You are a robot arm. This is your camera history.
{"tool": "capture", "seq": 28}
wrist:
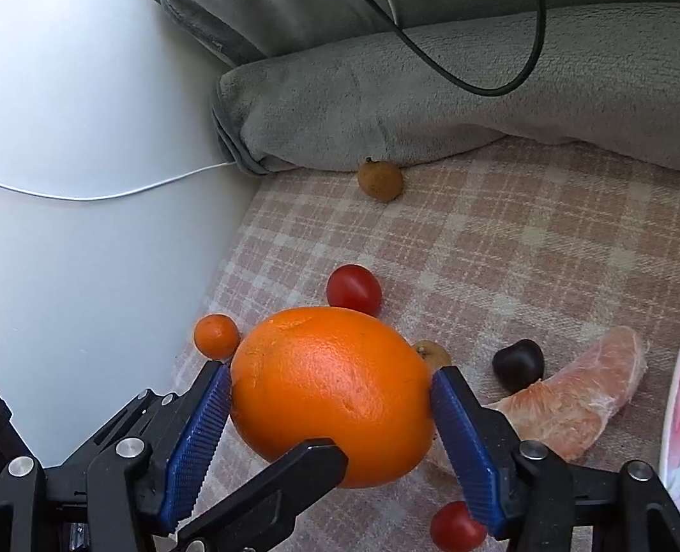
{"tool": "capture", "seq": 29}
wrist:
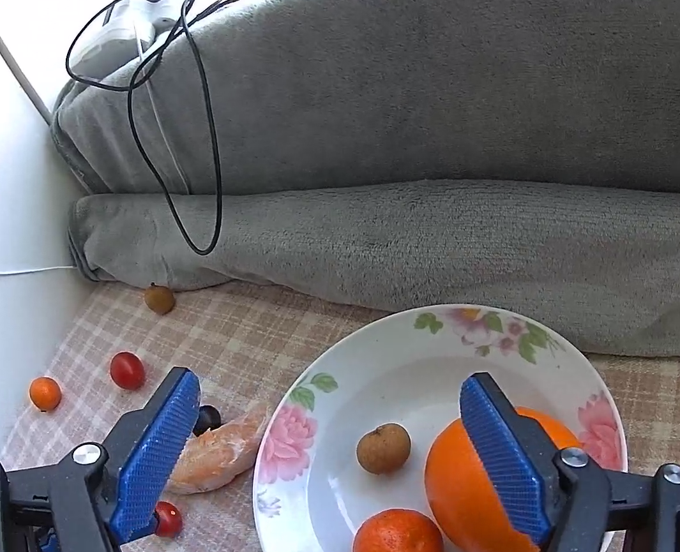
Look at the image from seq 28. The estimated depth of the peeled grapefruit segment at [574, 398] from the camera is one hundred twenty-four millimetres.
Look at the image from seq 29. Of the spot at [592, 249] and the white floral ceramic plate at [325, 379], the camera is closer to the spot at [592, 249].
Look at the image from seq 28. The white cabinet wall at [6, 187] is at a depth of two hundred thirty-three millimetres.
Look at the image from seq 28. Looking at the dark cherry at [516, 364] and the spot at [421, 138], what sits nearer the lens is the dark cherry at [516, 364].
